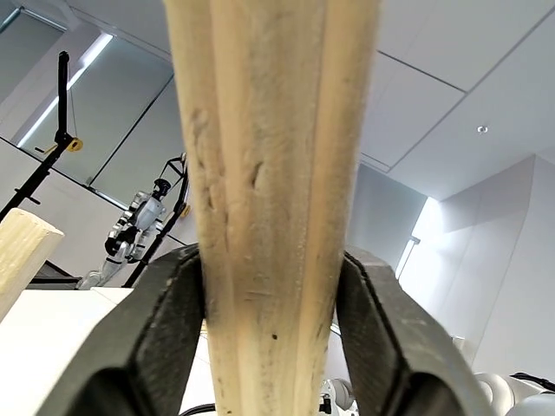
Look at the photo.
Where along the depth axis is the spot at column 334, row 277, counting from the camera? (Unit: cm)

7.5 cm

For this photo, is the spot at column 366, row 331 or the spot at column 20, row 282 closer to the camera?

the spot at column 366, row 331

Estimate the camera's range to the spot at column 166, row 308. (Unit: cm)

6.0 cm

Depth of the spot at column 299, row 256 from the viewer? (Unit: cm)

6.8 cm

